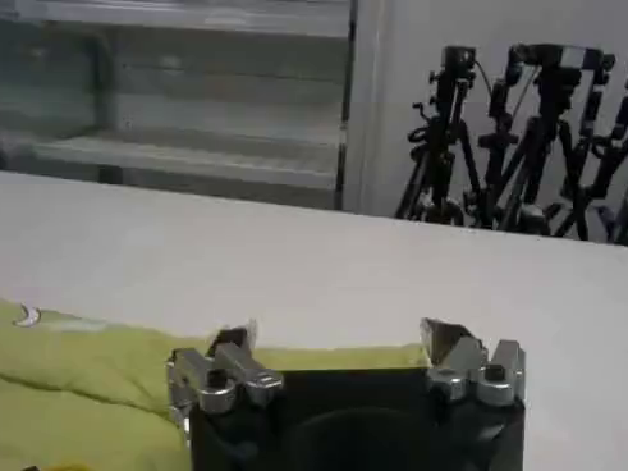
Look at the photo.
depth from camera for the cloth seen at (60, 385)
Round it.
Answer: About 11 in
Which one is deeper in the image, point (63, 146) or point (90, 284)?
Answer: Point (63, 146)
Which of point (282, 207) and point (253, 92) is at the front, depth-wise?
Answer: Point (282, 207)
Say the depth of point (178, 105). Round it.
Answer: About 59 in
